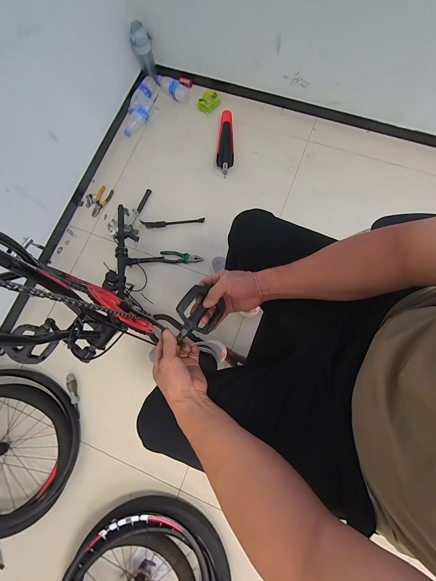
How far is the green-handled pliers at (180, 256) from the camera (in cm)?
103.0
